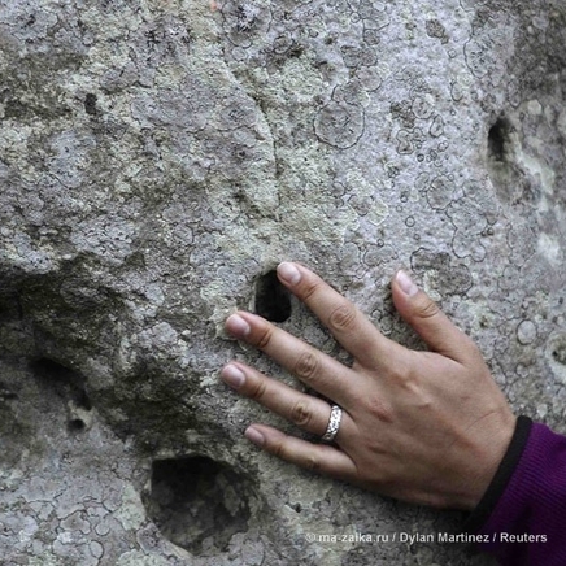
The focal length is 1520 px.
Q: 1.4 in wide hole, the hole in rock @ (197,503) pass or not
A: nope
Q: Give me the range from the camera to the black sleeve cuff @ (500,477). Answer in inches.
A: Its depth is about 34.0 in.
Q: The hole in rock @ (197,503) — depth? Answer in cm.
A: Somewhere near 92.4 cm.
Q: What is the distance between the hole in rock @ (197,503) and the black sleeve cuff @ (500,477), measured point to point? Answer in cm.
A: Approximately 18.0 cm.
